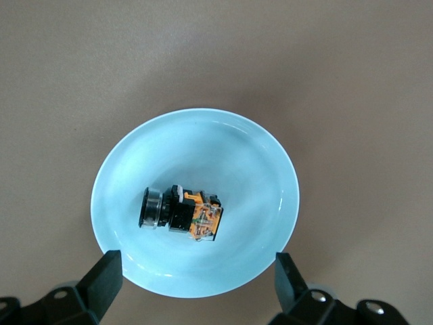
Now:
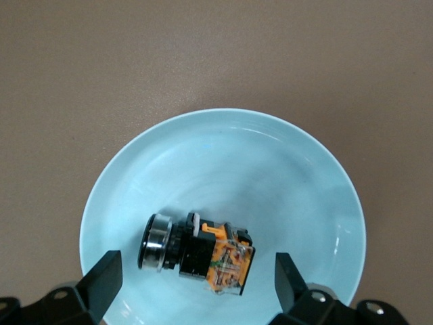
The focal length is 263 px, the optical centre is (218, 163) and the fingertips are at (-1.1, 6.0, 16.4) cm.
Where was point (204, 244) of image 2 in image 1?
[187, 208]
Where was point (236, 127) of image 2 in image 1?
[208, 120]
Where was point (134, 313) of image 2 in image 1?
[136, 262]
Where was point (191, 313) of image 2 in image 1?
[177, 256]
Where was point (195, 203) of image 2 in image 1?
[177, 176]
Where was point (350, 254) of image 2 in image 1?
[289, 210]
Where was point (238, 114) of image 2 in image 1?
[209, 111]
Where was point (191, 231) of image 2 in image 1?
[177, 199]
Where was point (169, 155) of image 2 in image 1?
[156, 141]
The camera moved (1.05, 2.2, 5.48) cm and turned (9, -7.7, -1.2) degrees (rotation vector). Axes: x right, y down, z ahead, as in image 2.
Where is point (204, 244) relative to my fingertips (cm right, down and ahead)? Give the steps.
In image 1: (187, 208)
Lens distortion: small
With the camera's turn undone = (187, 208) rotated by (-9, 7.7, 1.2) degrees = (221, 251)
Disparity in x = 221 - 204 = 17 px
Pixels from centre = 221 - 218 = 3 px
Depth = (focal length · move right - pixels from centre · move ahead) / disparity = (263 · 1.05 - 3 · 5.48) / 17 = (276.15 - 16.44) / 17 = 259.71 / 17 = 15.3 cm
Right of the camera = (x - centre x) · depth / focal length = (204 - 218) · 15.3 / 263 = -0.8 cm
Down from the camera = (y - centre y) · depth / focal length = (244 - 163) · 15.3 / 263 = 4.7 cm
Offset = (right, down, depth) - fingertips = (-0.8, 4.7, 15.3) - (-1.1, 6.0, 16.4) = (0.3, -1.3, -1.1) cm
Is that point where the fingertips would close? maybe
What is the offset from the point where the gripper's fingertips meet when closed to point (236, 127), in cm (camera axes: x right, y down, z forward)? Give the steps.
In image 1: (208, 120)
Lens distortion: small
With the camera's turn undone = (208, 120) rotated by (-9, 7.7, 1.2) degrees = (244, 162)
Disparity in y = 162 - 127 = 35 px
Pixels from centre = 162 - 163 = -1 px
Depth = (focal length · move down - pixels from centre · move ahead) / disparity = (263 · 2.2 - (-1) · 5.48) / 35 = (578.6 - (-5.48)) / 35 = 584.08 / 35 = 16.7 cm
Right of the camera = (x - centre x) · depth / focal length = (236 - 218) · 16.7 / 263 = 1.1 cm
Down from the camera = (y - centre y) · depth / focal length = (127 - 163) · 16.7 / 263 = -2.3 cm
Offset = (right, down, depth) - fingertips = (1.1, -2.3, 16.7) - (-1.1, 6.0, 16.4) = (2.2, -8.3, 0.3) cm
Is that point where the fingertips would close? no
